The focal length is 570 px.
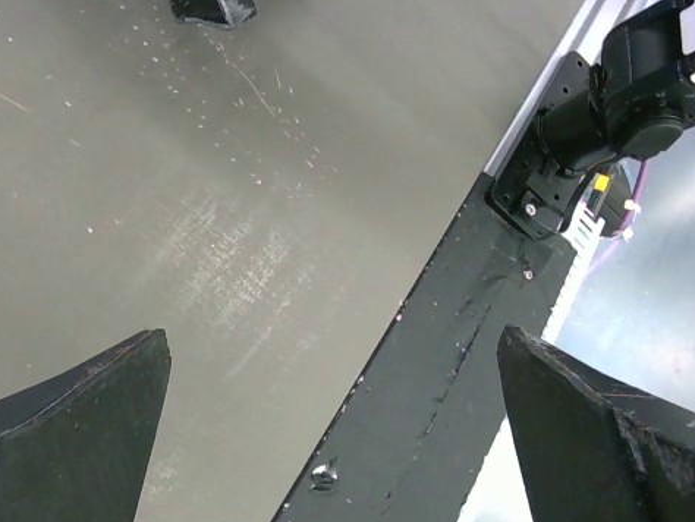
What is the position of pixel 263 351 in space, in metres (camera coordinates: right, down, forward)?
(-0.054, 0.057, 0.362)

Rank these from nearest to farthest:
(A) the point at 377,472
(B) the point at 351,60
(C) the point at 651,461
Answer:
(C) the point at 651,461, (A) the point at 377,472, (B) the point at 351,60

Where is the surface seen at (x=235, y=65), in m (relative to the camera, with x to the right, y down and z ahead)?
(-0.078, -0.135, 0.394)

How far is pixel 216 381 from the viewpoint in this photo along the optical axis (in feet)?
1.132

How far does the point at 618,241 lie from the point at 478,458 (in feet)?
0.827

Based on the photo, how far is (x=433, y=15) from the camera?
19.22 inches

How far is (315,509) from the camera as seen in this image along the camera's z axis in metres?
0.355

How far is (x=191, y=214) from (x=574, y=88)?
381 millimetres

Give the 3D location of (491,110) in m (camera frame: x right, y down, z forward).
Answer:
(0.123, -0.129, 0.496)

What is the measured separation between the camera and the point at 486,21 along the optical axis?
516mm

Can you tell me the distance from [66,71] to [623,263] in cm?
47.8

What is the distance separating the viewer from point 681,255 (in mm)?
570

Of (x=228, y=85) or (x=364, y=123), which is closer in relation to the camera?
(x=228, y=85)

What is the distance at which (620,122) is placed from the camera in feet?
1.358

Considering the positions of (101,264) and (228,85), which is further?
(228,85)

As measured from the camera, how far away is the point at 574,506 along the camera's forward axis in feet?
0.338

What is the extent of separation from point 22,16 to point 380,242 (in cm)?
26.9

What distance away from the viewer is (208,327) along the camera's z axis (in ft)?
1.148

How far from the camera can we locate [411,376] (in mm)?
405

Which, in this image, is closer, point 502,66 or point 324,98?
point 324,98

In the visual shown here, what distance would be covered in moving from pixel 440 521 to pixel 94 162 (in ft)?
1.067

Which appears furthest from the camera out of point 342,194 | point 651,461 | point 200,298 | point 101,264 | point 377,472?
point 342,194

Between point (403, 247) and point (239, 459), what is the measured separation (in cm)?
18.9
